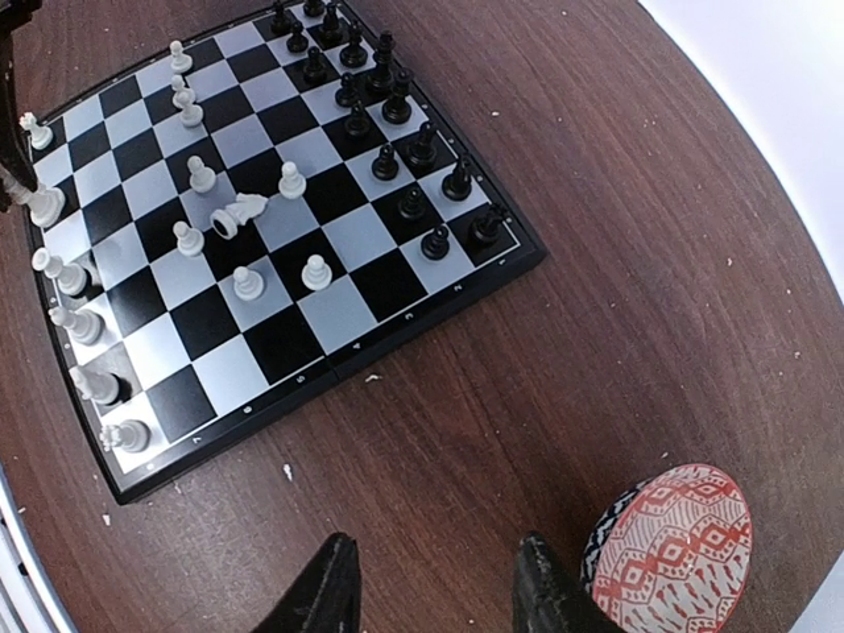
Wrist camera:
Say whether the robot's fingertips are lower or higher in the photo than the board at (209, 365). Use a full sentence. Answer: The robot's fingertips are lower in the photo.
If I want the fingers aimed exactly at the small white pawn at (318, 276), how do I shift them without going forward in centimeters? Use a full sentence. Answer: Before approaching the small white pawn at (318, 276), the arm must first move 5.9 cm to the left and 1.4 cm up.
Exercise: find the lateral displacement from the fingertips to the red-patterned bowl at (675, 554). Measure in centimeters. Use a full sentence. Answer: The sideways correction needed to align the end effector with the red-patterned bowl is 15.5 cm to the right.
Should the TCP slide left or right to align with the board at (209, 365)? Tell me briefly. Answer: The board lies to the gripper's left.
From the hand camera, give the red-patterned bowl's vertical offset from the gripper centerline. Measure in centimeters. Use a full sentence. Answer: Relative to where the jaws point in the wrist view, the red-patterned bowl is 14.5 cm down.
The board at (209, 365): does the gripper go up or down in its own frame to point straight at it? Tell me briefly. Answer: Move the gripper down.
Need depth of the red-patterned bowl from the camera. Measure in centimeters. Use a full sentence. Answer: The range from the camera to the red-patterned bowl is 22.7 cm.
